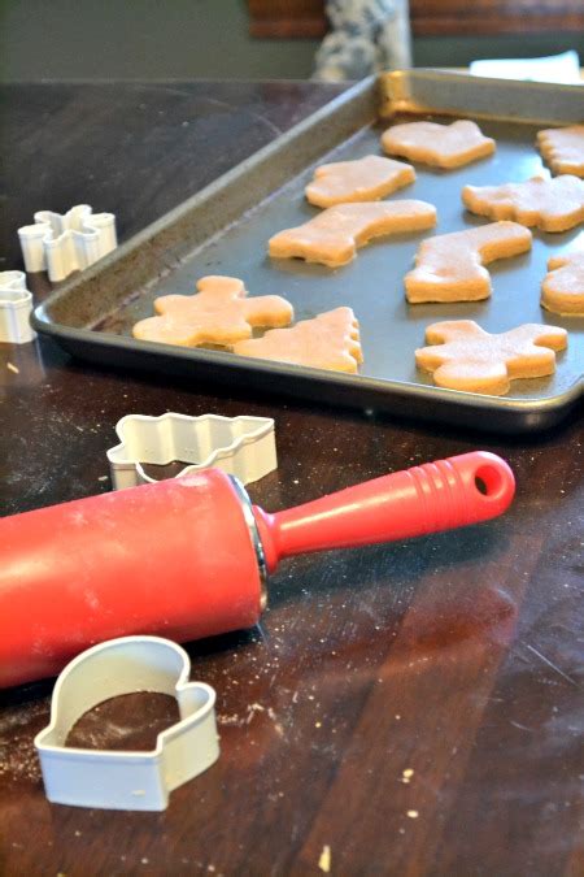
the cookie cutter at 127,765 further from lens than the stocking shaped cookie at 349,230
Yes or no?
no
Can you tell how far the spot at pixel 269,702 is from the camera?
about 67.9 cm
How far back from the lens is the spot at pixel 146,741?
about 66.8 cm
